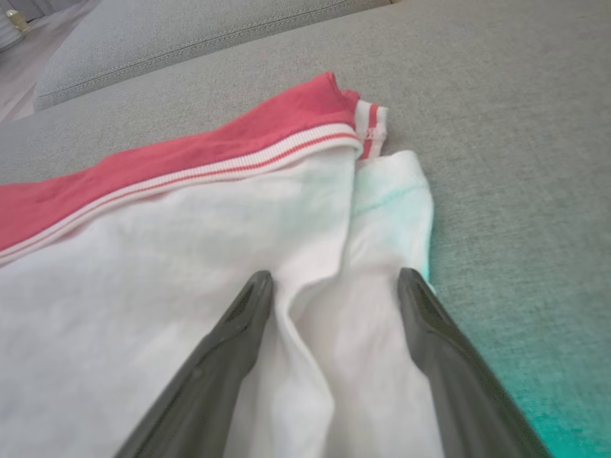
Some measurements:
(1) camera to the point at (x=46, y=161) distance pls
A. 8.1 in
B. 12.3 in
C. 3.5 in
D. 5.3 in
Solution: A
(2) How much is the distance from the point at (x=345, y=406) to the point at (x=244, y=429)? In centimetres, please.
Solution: 2.7 cm
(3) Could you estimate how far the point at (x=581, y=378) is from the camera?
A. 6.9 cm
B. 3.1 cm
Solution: A
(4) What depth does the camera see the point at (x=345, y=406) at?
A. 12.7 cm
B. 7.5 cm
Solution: B
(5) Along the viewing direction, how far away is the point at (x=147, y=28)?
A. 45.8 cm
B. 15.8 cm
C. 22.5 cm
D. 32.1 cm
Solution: A
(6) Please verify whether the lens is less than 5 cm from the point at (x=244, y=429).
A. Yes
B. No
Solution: B
